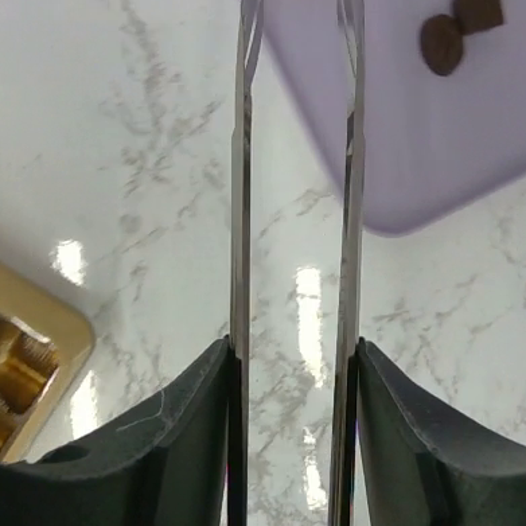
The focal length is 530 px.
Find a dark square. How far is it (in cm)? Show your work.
Pixel: (479, 6)
Edges: (453, 14), (501, 2)
Size in the image = √((501 - 453)² + (14 - 2)²) = 49 px
Real size ≈ 3.0 cm
Depth = focal length × real size / size in the image = 530 × 3.0 / 49 = 32.4 cm
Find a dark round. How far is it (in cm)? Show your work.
Pixel: (443, 46)
Edges: (420, 45), (463, 45)
Size in the image = 463 - 420 = 43 px
Real size ≈ 2.6 cm
Depth = focal length × real size / size in the image = 530 × 2.6 / 43 = 32.0 cm
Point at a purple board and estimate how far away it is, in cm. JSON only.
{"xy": [517, 105], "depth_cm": 34.0}
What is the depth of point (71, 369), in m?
0.301
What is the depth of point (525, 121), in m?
0.342
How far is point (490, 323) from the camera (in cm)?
35.9
